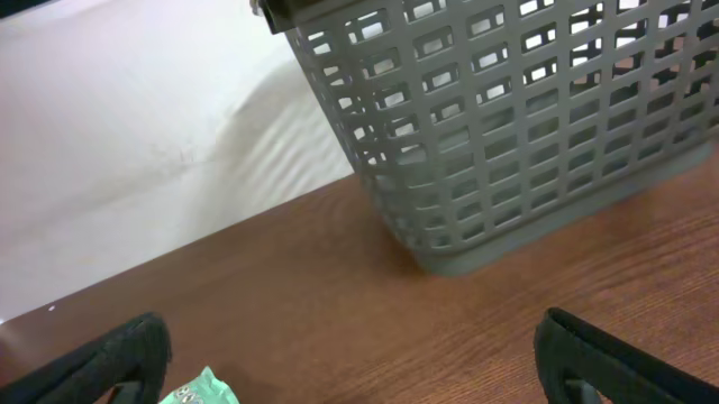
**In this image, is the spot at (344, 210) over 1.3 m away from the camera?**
No.

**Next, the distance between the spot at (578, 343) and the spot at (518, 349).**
That's roughly 0.212 m.

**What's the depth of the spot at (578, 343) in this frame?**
Looks like 0.078 m.

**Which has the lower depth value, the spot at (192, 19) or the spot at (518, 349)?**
The spot at (518, 349) is closer.

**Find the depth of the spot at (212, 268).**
Approximately 0.522 m.

